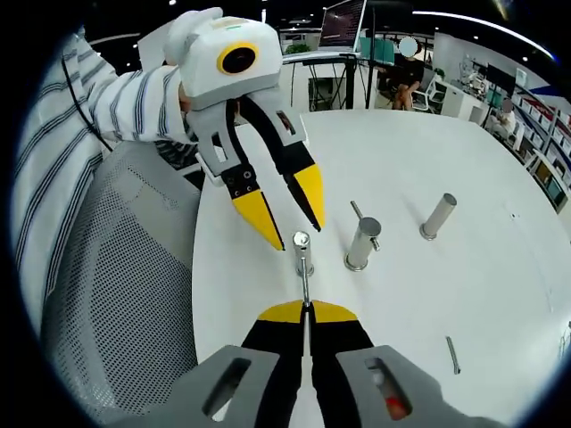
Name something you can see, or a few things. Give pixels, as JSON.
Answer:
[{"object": "mesh chair", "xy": [117, 267]}, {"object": "loose cotter pin", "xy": [452, 354]}]

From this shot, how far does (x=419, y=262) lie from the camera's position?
179mm

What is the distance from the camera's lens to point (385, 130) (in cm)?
37.9

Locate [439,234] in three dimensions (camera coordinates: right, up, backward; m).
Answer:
(0.187, -0.022, -0.198)

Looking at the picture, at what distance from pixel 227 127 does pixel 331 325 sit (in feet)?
0.473

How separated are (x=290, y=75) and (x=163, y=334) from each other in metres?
1.966

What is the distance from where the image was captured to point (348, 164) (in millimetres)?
296

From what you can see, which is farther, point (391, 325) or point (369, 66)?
point (369, 66)

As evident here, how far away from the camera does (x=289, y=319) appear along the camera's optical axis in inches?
3.24

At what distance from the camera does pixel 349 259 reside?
182 mm

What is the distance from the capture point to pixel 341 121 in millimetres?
410

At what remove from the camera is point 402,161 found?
0.298 meters

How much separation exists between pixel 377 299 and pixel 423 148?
35.1 cm

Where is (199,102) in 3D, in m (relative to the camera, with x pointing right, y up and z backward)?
(-0.071, 0.084, -0.105)

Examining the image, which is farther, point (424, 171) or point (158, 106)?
point (424, 171)

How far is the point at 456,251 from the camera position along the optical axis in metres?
0.179

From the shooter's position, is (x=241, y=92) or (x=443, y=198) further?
(x=443, y=198)
